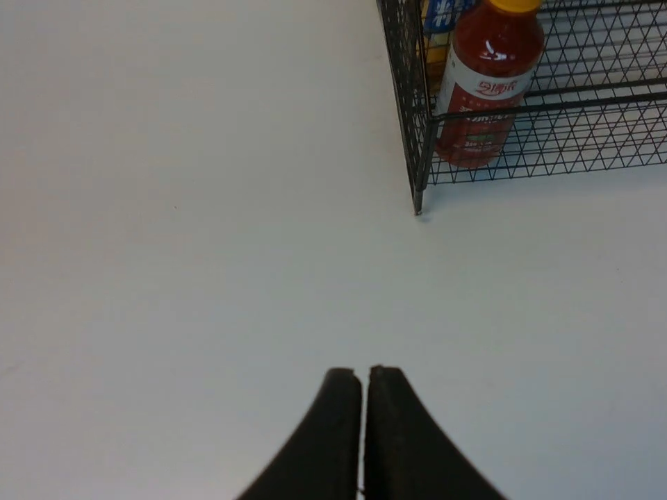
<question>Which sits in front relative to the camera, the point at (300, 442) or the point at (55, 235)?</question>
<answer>The point at (300, 442).</answer>
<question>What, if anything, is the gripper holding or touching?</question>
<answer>It does not appear to be holding anything.</answer>
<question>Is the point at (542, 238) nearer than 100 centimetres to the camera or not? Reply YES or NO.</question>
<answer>YES.</answer>
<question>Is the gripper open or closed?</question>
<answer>Closed, or very nearly so.</answer>
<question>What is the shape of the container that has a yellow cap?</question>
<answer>It is roughly cylindrical, with rounded shoulders below the cap.</answer>
